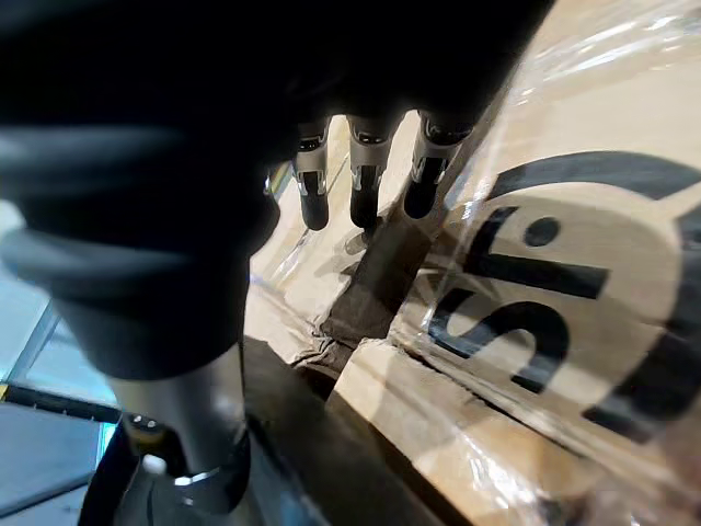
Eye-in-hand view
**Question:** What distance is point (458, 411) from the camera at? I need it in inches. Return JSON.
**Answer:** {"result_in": 4.4}

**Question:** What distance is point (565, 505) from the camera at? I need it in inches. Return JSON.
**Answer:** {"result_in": 3.2}

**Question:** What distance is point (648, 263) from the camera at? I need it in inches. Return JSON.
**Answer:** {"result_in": 3.7}

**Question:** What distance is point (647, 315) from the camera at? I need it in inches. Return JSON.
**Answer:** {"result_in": 3.5}

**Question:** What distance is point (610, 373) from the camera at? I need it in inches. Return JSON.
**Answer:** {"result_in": 3.6}

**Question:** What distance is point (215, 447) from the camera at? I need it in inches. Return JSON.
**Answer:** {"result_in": 2.8}

